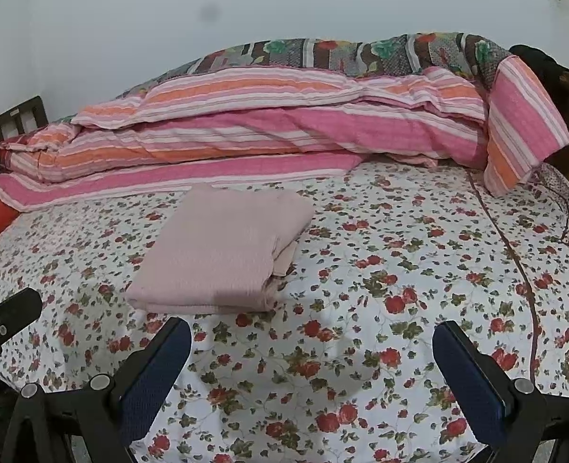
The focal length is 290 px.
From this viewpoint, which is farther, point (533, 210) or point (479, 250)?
point (533, 210)

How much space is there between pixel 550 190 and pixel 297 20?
776 millimetres

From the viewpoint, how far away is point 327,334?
0.954 ft

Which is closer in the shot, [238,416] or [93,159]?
[238,416]

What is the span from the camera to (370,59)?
0.630 m

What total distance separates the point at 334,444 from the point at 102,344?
298 mm

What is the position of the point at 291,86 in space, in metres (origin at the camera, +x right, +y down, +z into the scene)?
(0.011, -0.323, 0.595)

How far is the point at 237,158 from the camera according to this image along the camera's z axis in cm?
66.0

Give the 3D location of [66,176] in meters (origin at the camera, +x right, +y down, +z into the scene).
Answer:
(-0.685, -0.173, 0.711)

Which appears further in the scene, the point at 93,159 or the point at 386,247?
the point at 93,159

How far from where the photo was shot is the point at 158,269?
32.8 cm

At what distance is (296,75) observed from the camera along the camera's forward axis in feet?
2.022

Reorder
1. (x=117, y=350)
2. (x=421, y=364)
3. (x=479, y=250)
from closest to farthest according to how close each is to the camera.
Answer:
(x=421, y=364)
(x=117, y=350)
(x=479, y=250)

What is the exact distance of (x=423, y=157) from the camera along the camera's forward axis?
59.6 centimetres

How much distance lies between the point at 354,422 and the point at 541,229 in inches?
17.53

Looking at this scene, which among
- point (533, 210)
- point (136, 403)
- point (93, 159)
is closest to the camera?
point (136, 403)

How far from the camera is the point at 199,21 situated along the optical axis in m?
0.677

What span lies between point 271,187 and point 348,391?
1.366 ft

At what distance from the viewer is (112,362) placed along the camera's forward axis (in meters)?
0.288

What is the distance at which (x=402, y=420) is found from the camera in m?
0.227

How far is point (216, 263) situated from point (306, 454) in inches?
8.80

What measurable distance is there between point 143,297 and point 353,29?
785mm

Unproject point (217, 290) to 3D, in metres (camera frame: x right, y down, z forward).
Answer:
(-0.069, 0.059, 0.289)
